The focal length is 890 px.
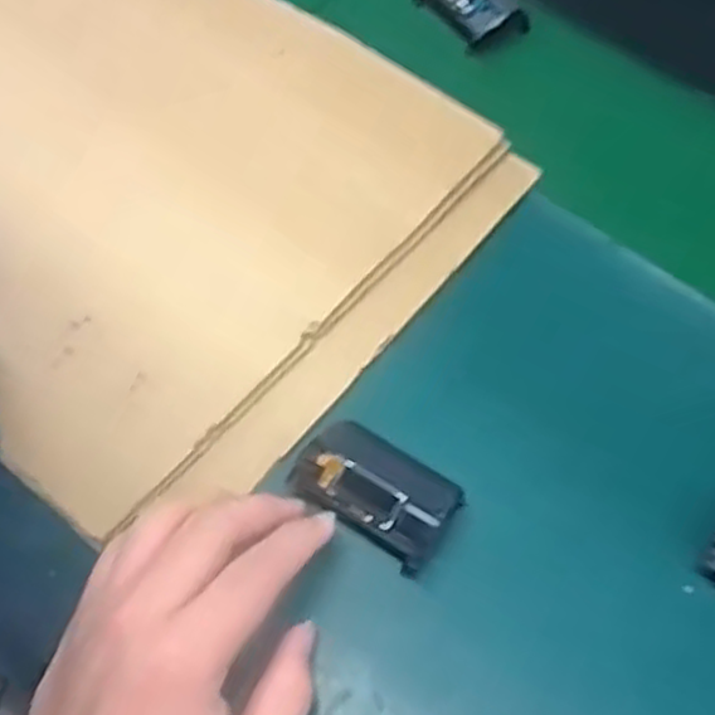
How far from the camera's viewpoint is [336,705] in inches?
14.31

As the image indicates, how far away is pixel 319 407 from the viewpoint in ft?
1.403

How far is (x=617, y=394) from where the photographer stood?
44.0 cm

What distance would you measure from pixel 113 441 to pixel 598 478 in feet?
0.751

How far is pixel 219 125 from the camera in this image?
51.4 cm

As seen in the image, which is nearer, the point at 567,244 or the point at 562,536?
the point at 562,536

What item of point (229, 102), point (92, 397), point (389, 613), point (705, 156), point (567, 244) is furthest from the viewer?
point (705, 156)

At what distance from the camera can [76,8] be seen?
570 millimetres

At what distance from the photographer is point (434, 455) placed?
428mm

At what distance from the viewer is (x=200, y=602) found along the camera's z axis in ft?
1.085

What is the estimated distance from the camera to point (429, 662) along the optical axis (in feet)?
1.236

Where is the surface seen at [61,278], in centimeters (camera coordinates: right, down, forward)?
(-15.5, -4.1, 46.1)

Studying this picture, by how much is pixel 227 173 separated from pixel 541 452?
0.229 m

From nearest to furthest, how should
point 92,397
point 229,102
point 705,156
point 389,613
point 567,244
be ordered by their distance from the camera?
1. point 389,613
2. point 92,397
3. point 567,244
4. point 229,102
5. point 705,156

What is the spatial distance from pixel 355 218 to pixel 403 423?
0.381 feet

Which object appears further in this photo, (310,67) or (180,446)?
(310,67)

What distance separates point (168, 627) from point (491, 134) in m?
0.312

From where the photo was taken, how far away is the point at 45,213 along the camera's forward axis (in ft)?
1.593

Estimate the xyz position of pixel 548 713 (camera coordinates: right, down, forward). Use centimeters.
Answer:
(8.1, 15.1, 37.4)

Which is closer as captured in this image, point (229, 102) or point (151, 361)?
point (151, 361)

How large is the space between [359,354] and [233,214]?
0.363 ft

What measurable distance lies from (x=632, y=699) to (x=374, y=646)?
0.373 feet

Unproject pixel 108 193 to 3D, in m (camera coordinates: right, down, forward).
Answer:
(-0.139, -0.091, 0.495)
